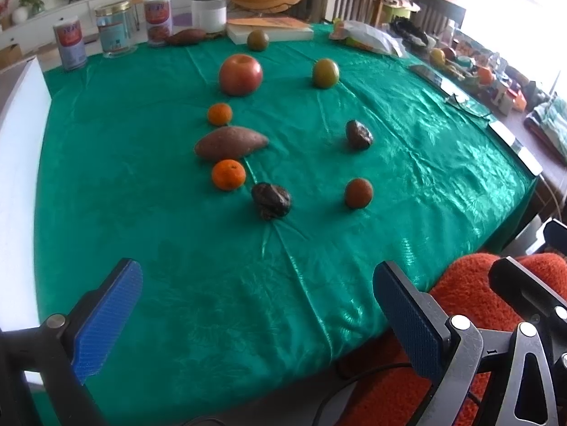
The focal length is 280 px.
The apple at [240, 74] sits 38.6 cm from the camera.
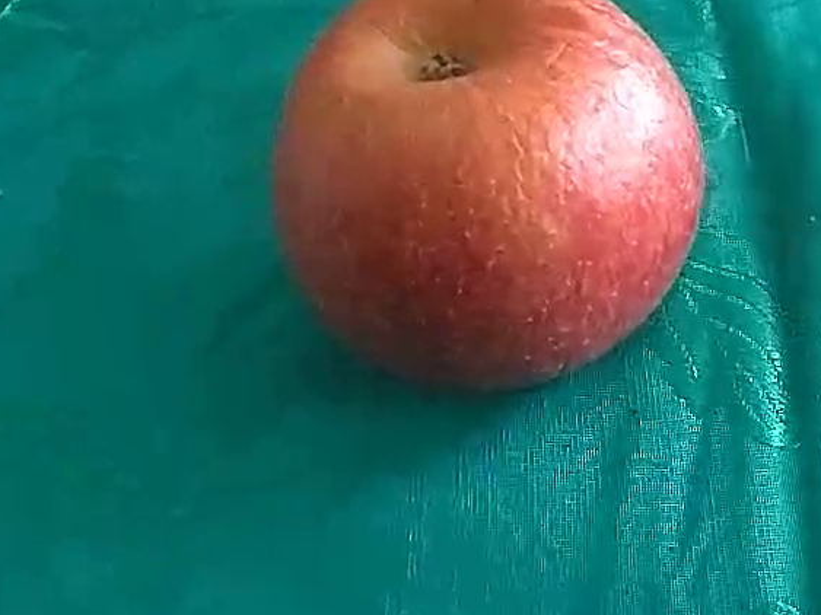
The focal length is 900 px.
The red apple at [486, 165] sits 10.9 cm from the camera.
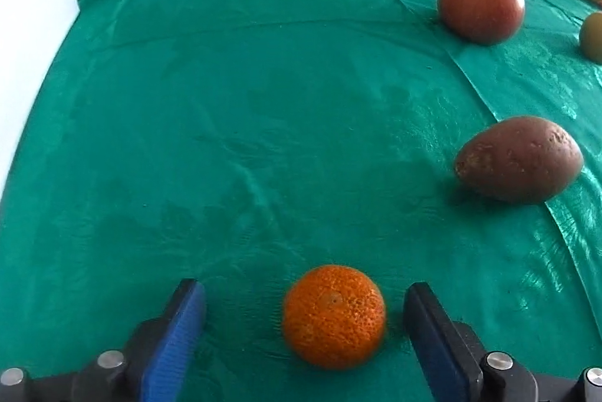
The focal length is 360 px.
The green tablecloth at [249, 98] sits 18.4 cm from the camera.
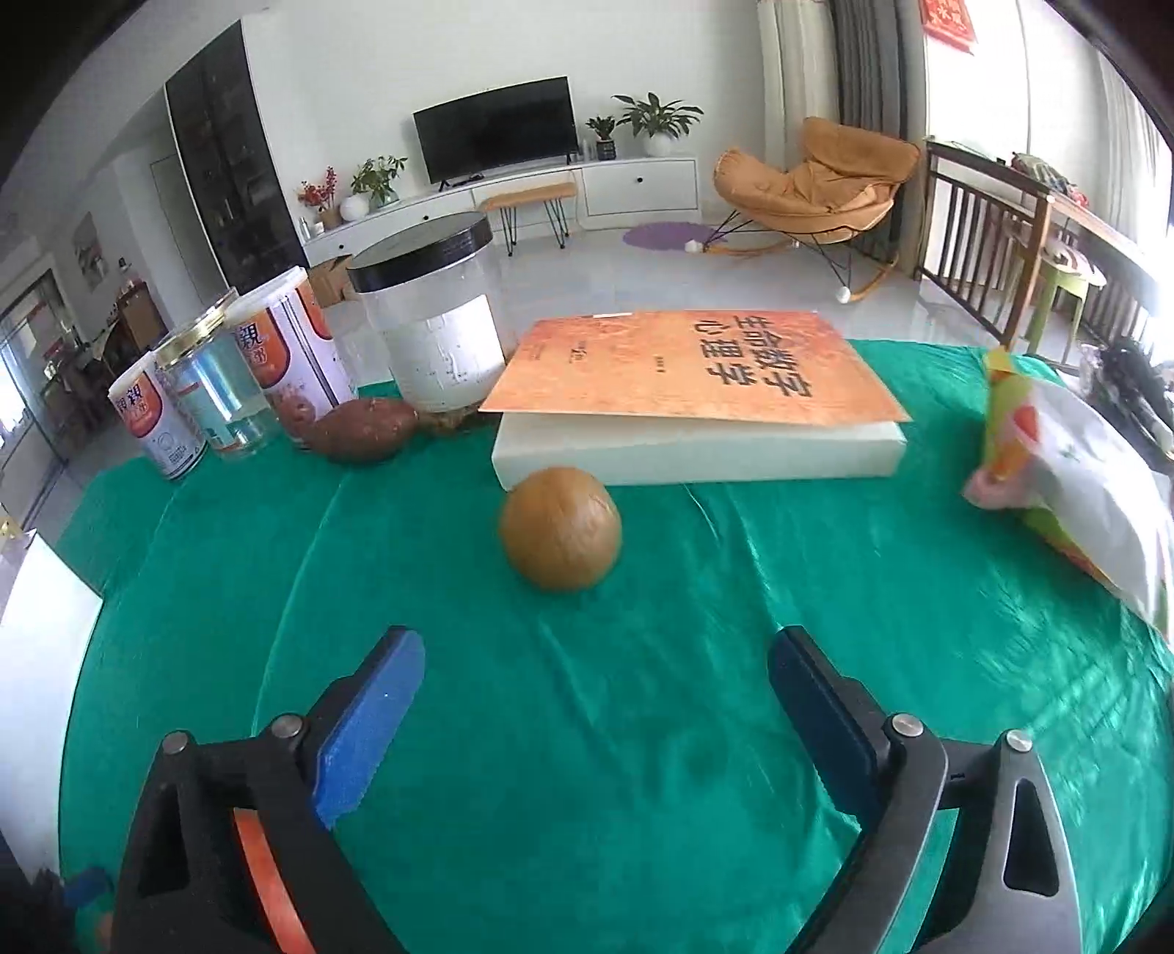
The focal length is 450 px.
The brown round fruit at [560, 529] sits 16.9 cm from the camera.
